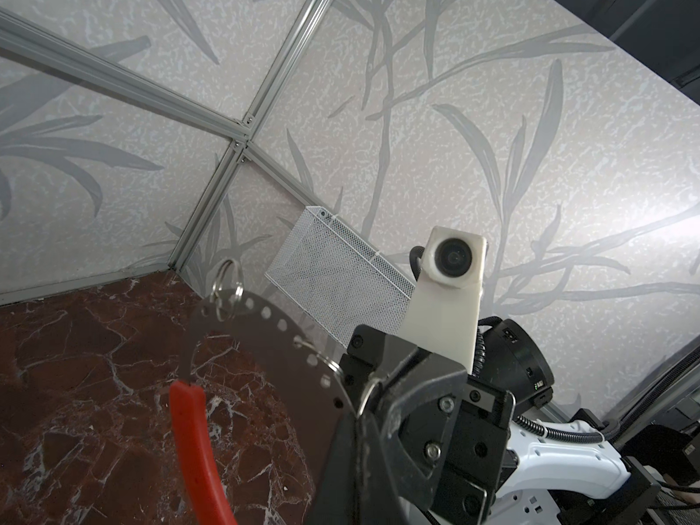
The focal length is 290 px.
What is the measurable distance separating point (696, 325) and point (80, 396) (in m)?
1.091

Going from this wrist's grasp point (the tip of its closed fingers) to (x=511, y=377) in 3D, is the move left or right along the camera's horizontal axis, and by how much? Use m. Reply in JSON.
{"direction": "right", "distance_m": 0.122}

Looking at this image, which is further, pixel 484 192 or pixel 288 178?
pixel 288 178

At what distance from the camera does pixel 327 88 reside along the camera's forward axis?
67.8cm

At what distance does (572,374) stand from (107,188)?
39.38 inches

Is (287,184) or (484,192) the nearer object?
(484,192)

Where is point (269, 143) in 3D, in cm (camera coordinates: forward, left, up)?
(73.0, 19.8, 27.5)

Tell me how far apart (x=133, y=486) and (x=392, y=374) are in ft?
1.590

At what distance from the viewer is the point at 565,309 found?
24.32 inches

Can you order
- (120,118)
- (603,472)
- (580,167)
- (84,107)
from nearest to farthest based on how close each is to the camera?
(603,472) → (84,107) → (120,118) → (580,167)

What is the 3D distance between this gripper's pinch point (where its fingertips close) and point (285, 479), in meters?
0.572

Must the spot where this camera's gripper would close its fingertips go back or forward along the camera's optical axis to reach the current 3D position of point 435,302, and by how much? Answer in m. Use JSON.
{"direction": "forward", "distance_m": 0.096}

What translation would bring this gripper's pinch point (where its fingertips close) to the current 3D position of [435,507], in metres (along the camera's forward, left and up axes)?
(0.051, -0.041, -0.063)

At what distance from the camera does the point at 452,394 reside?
14.4 centimetres

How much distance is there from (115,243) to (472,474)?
760 millimetres

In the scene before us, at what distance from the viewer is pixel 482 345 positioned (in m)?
0.218

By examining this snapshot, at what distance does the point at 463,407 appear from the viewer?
0.558ft

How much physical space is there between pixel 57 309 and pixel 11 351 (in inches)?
3.85

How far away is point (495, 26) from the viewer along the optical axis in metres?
0.577

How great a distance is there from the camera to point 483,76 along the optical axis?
596 millimetres

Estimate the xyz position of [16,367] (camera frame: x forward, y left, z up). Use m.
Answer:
(0.429, 0.474, -0.140)

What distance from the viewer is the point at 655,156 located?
54.1 centimetres

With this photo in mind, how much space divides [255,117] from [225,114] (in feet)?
0.238

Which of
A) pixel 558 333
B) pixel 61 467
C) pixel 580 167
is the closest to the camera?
pixel 61 467

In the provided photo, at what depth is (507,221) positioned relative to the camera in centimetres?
62.3

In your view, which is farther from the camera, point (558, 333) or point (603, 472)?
point (558, 333)

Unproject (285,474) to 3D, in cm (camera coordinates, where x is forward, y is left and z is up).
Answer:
(55.5, 11.9, -37.1)
